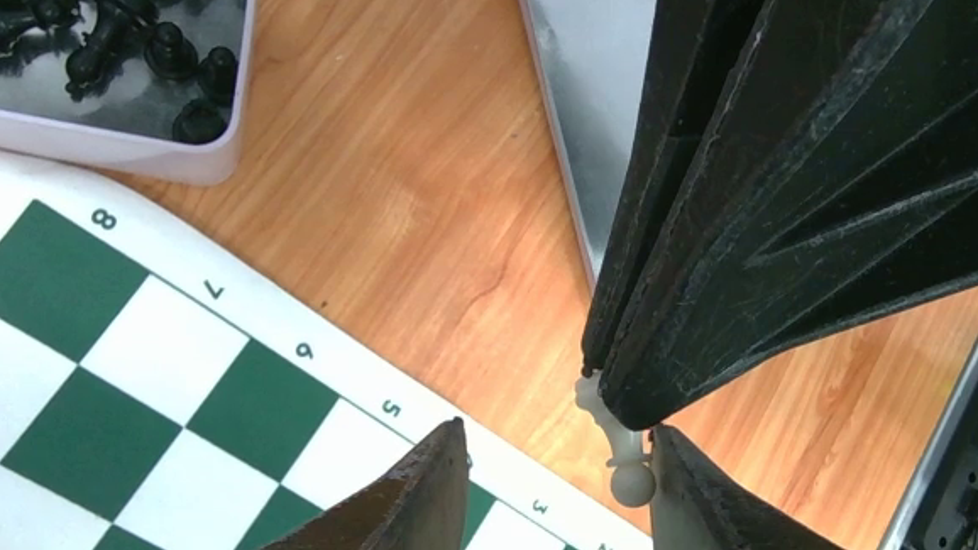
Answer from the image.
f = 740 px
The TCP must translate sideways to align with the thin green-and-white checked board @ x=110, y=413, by 0.146 m to the left.
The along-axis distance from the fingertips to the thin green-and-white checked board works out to 0.052 m.
